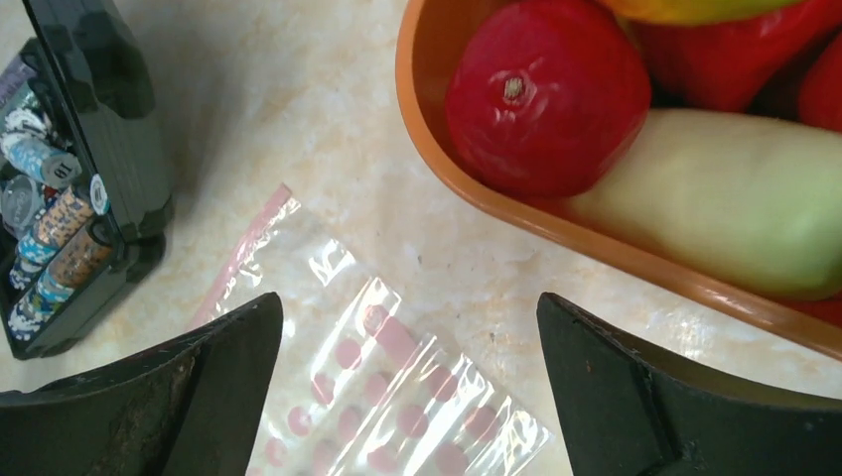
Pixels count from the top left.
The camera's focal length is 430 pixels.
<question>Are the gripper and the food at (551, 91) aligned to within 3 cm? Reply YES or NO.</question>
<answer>NO.</answer>
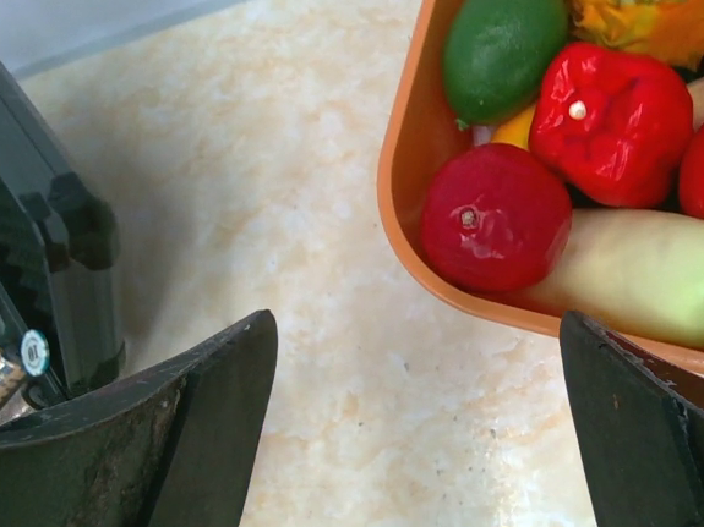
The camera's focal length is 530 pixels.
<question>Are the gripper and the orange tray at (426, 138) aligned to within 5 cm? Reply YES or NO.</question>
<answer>NO.</answer>
